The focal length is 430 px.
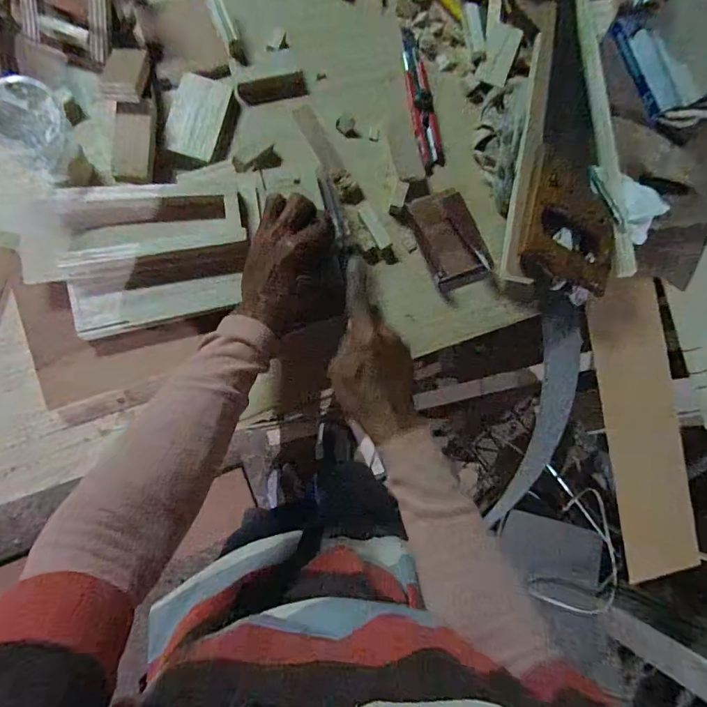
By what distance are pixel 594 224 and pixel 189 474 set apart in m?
0.491

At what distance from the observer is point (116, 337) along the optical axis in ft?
1.396

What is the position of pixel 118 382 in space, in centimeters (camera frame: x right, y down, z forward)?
(-23.9, 2.9, 43.7)

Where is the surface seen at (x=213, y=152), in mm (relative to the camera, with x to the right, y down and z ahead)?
(-156, -223, 478)

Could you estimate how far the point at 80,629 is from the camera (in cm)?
21.7

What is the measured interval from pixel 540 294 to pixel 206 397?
38.9 cm

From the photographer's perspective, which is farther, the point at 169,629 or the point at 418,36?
the point at 418,36

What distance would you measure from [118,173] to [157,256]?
10.5 cm

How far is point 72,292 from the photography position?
1.333 ft

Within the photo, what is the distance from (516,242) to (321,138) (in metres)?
0.259

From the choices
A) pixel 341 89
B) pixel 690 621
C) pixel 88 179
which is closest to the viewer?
pixel 88 179

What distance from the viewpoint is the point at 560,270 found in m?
0.491

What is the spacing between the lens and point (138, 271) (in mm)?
419

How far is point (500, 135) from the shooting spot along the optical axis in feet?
1.722

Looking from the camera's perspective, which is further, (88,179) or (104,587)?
(88,179)

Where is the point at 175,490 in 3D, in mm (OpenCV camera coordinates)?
(-122, 94, 295)

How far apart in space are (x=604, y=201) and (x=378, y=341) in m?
0.327

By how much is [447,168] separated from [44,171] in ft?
1.407

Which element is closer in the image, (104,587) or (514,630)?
(104,587)

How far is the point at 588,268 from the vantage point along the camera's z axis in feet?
1.611

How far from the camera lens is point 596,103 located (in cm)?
52.6

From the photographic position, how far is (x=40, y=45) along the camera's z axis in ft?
1.557

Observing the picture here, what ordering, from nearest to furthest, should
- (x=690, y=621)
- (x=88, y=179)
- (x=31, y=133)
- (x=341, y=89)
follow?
(x=31, y=133)
(x=88, y=179)
(x=341, y=89)
(x=690, y=621)
